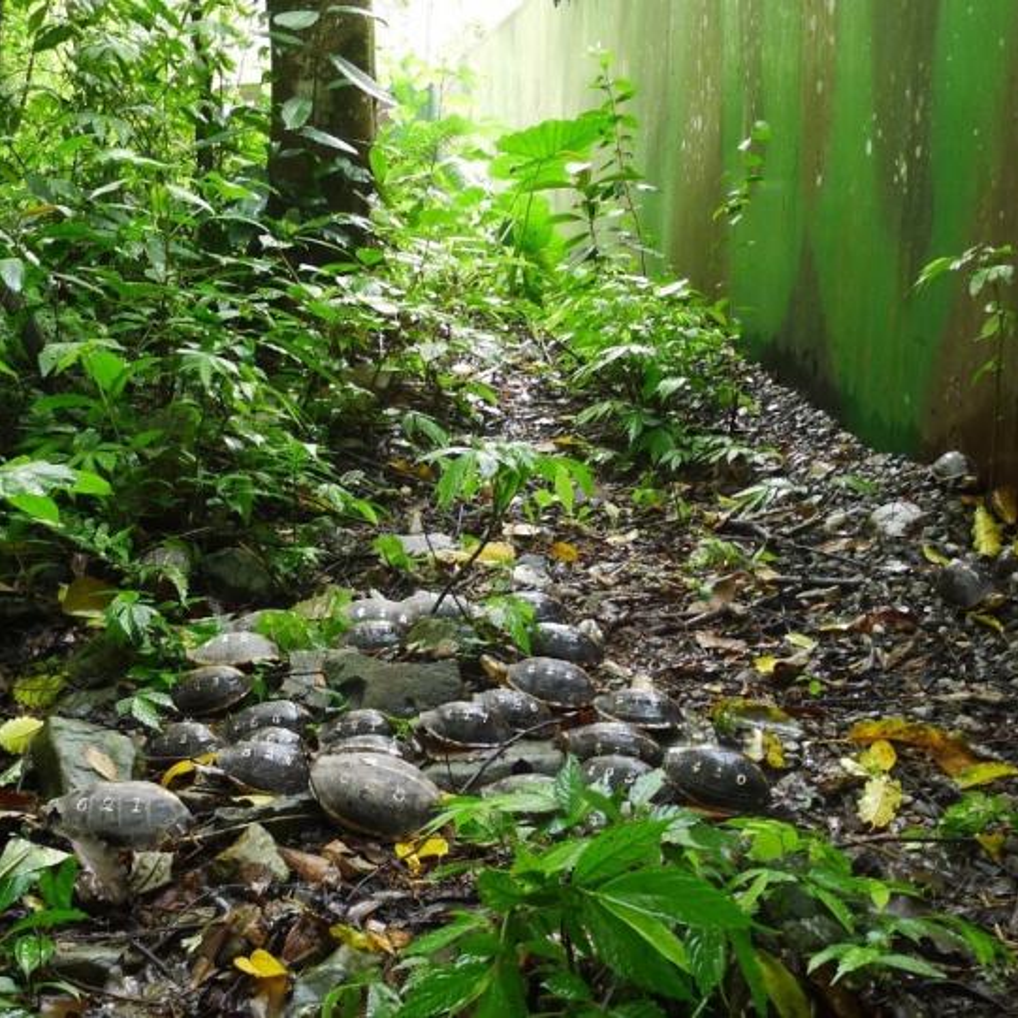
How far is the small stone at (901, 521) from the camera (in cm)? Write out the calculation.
Endpoints: (870, 515), (926, 515)
Physical size ≈ 18.4 cm
Apparent size = 926 - 870 = 56 px
Focal length ≈ 1200 px
Depth = focal length · physical size / apparent size = 1200 · 18.4 / 56 = 394.3 cm
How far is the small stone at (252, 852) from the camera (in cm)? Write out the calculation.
Endpoints: (238, 835), (285, 881)
Physical size ≈ 12.6 cm
Apparent size = √((285 - 238)² + (881 - 835)²) = 66 px
Depth = focal length · physical size / apparent size = 1200 · 12.6 / 66 = 229.1 cm
